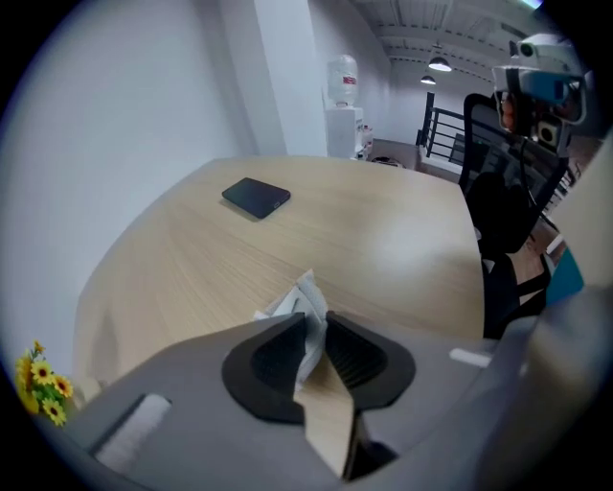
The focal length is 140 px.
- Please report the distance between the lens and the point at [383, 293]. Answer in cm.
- 10.4 cm
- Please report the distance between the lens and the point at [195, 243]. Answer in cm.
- 16.7 cm
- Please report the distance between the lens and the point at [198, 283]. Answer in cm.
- 12.7 cm
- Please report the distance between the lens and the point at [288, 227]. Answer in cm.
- 16.2 cm
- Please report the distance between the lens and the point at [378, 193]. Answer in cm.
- 18.8 cm
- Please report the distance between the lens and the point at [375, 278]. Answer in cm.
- 11.3 cm
